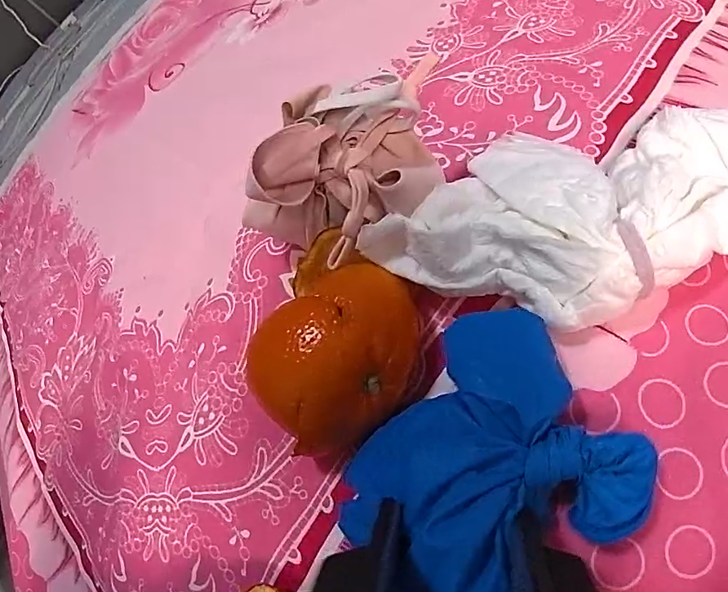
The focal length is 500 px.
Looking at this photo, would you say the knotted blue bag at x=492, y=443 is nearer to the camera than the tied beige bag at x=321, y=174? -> Yes
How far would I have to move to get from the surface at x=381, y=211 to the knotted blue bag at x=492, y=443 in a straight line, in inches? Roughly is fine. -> 3 inches
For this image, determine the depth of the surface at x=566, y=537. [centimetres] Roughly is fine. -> 11 centimetres
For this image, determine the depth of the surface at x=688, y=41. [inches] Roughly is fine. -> 6 inches
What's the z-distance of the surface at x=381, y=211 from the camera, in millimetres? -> 153 millimetres
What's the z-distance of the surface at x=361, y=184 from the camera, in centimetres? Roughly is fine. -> 15 centimetres
